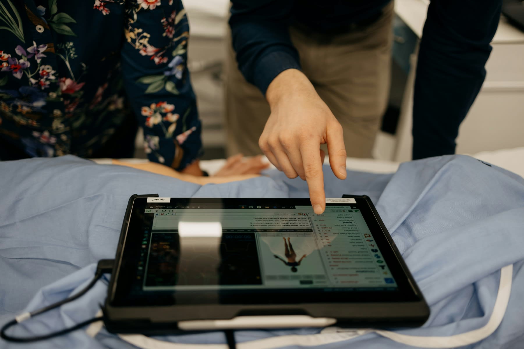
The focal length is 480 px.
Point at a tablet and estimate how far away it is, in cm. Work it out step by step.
Pixel: (258, 266)
Edges: (117, 263), (410, 274)
Span in the image = sqrt((410 - 117)^2 + (274 - 263)^2) = 293 px
Physical span: about 30.0 cm
Distance from the camera = focal length * physical span / span in the image = 480 * 30.0 / 293 = 49.1 cm
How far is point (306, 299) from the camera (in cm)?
46.3
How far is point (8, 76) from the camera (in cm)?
64.0
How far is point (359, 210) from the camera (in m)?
0.567
